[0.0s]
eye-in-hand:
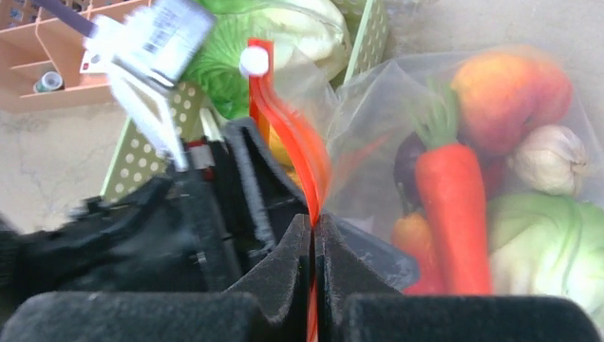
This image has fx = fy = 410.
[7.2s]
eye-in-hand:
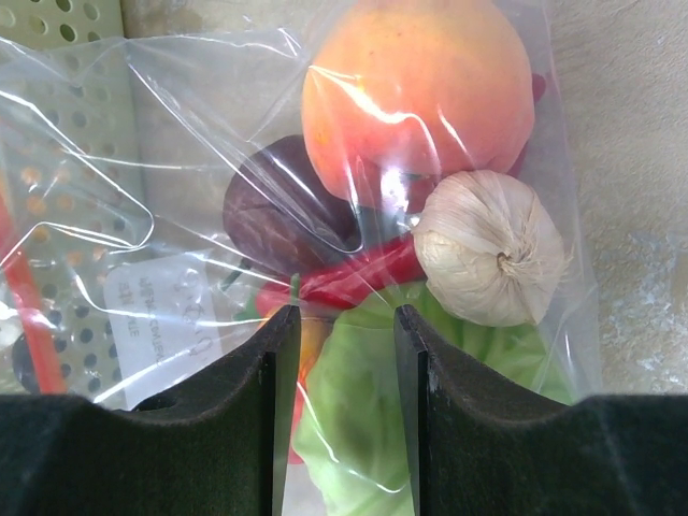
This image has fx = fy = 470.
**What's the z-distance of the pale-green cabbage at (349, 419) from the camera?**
0.144 m

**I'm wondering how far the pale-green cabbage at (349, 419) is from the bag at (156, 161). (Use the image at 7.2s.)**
0.202 m

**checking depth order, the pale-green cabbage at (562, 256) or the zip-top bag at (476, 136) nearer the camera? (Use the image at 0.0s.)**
the pale-green cabbage

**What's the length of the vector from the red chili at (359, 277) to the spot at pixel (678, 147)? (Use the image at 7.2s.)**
0.122 m

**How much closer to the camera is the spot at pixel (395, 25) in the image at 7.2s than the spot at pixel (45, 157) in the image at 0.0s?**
0.415 m

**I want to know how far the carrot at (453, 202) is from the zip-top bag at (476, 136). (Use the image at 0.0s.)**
0.069 m

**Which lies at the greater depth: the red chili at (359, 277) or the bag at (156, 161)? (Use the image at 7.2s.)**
the bag

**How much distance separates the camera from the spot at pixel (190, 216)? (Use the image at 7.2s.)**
0.276 m

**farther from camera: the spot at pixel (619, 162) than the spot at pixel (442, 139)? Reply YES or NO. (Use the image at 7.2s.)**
YES

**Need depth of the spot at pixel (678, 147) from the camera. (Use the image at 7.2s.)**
0.160 m

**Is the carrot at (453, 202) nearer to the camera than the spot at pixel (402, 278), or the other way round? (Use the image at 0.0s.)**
the spot at pixel (402, 278)

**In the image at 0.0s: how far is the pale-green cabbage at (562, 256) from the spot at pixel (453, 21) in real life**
0.237 m

